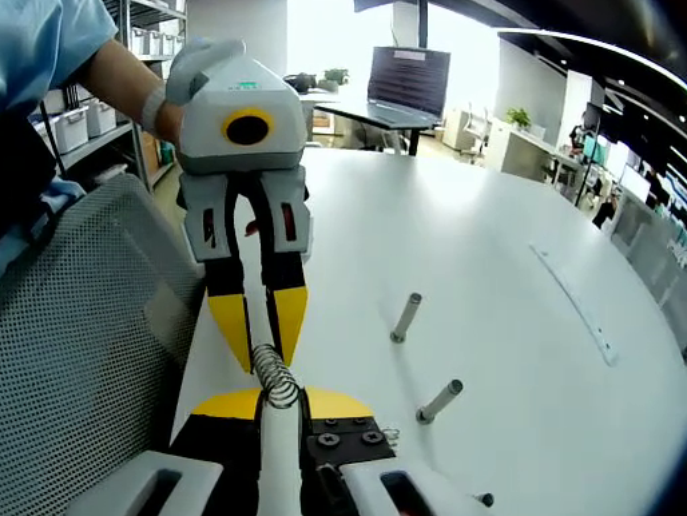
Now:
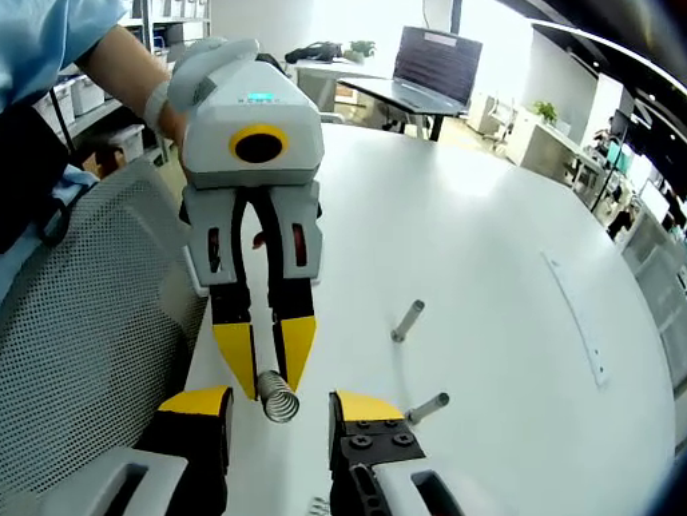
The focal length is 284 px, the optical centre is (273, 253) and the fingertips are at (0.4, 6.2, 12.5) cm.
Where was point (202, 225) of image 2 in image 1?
[198, 206]
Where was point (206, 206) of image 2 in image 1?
[201, 190]
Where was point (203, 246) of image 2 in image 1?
[199, 226]
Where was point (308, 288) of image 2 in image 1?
[298, 262]
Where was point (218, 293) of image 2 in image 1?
[213, 269]
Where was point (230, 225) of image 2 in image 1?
[223, 206]
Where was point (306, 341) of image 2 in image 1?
[299, 311]
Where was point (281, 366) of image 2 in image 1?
[276, 339]
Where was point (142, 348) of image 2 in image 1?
[130, 365]
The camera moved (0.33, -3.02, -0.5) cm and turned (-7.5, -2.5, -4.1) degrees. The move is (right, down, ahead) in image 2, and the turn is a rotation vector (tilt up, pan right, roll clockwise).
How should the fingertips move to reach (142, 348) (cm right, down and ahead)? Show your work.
Same point in image 1: (130, 365)
Lens distortion: large, but it mostly cancels out here
With the camera's turn undone = (130, 365) rotated by (7.5, 2.5, 4.1) degrees = (144, 313)
Disparity in y = 313 - 348 = -35 px
Pixels from centre = 313 - 253 = 60 px
Depth = (focal length * move down - pixels from centre * move ahead) / disparity = (284 * (-3.02) - 60 * (-0.5)) / (-35) = (-857.68 - (-30)) / (-35) = -827.68 / (-35) = 23.6 cm
Right of the camera ≈ -12.3 cm
Down from the camera ≈ 9.0 cm
From the fingertips = (right, down, depth) - fingertips = (-12.3, 9.0, 23.6) - (0.4, 6.2, 12.5) = (-12.7, 2.8, 11.1) cm
Between the fingers? no
